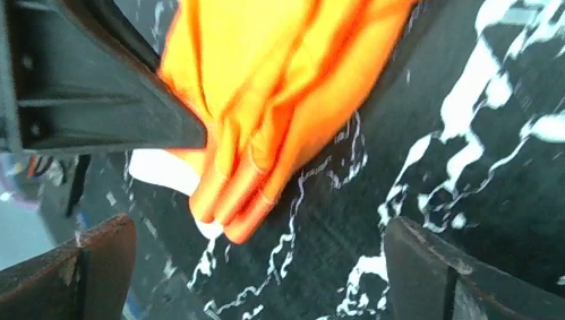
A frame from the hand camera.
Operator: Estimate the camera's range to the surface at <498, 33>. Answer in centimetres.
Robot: The surface at <498, 33> sits about 14.6 centimetres away.
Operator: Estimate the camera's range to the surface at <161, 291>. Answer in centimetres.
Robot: The surface at <161, 291> sits about 30.3 centimetres away.
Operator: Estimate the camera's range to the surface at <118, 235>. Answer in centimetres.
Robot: The surface at <118, 235> sits about 13.3 centimetres away.
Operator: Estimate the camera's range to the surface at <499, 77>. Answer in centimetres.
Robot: The surface at <499, 77> sits about 14.7 centimetres away.
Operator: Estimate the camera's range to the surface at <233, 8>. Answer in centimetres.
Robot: The surface at <233, 8> sits about 18.2 centimetres away.
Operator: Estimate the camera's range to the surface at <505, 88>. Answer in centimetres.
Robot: The surface at <505, 88> sits about 14.7 centimetres away.
